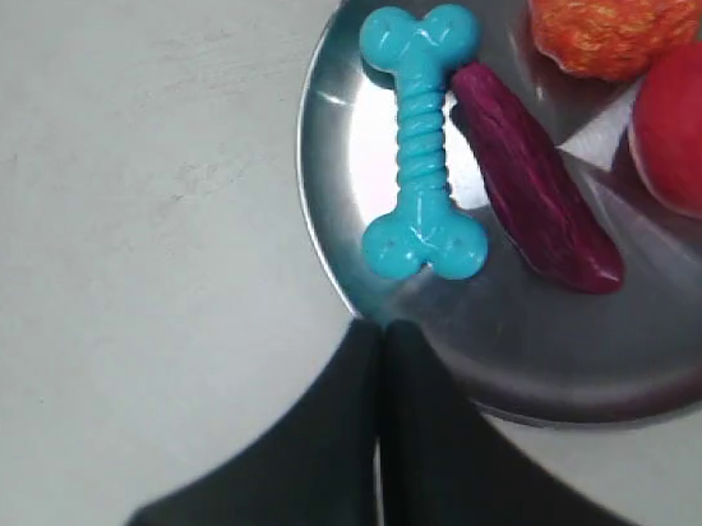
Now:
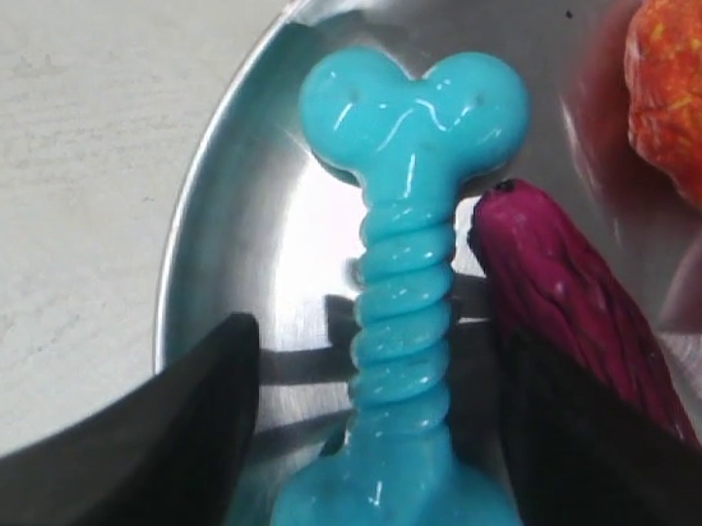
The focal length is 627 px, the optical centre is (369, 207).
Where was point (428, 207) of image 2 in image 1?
[429, 82]
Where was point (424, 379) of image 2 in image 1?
[432, 165]
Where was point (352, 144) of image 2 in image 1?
[388, 55]
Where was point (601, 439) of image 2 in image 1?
on the gripper
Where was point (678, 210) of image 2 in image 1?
[565, 80]
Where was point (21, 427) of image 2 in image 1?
[225, 220]
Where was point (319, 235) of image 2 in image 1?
[374, 109]
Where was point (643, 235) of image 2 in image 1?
[548, 96]
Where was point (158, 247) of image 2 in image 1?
[288, 124]
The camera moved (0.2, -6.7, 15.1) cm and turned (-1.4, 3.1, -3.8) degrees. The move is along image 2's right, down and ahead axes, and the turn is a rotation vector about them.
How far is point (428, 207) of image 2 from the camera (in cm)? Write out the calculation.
Match in image 1: (429, 82)
Lens distortion: small
Corrected for the turn = (429, 82) rotated by (1.4, -3.1, 3.8) degrees = (404, 70)
Parallax in y = 70 − 207 = -137 px
Pixels from centre = 70 − 207 = -137 px
Depth = (focal length × move down − pixels from centre × move ahead) ÷ parallax = (627 × (-6.7) − (-137) × 15.1) ÷ (-137) = (-4200.9 − (-2068.7)) ÷ (-137) = -2132.2 ÷ (-137) = 15.6 cm
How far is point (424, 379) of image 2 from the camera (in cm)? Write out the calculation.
Match in image 1: (432, 165)
Lens distortion: small
Corrected for the turn = (432, 165) rotated by (1.4, -3.1, 3.8) degrees = (401, 153)
Parallax in y = 153 − 379 = -226 px
Pixels from centre = 153 − 207 = -54 px
Depth = (focal length × move down − pixels from centre × move ahead) ÷ parallax = (627 × (-6.7) − (-54) × 15.1) ÷ (-226) = (-4200.9 − (-815.4)) ÷ (-226) = -3385.5 ÷ (-226) = 15.0 cm
